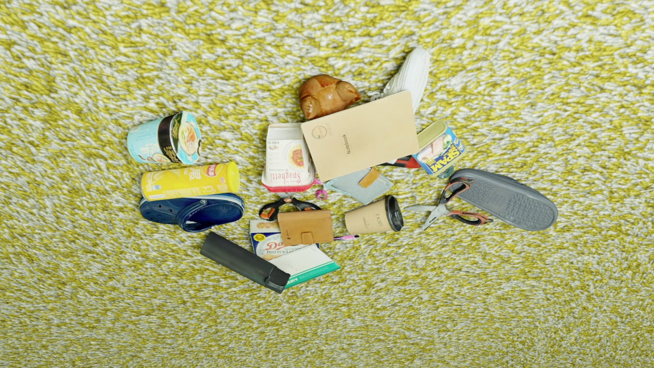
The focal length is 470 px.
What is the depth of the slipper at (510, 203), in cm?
112.5
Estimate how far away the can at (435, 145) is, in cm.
101.3
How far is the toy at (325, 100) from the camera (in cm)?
93.7
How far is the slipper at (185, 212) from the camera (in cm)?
114.9
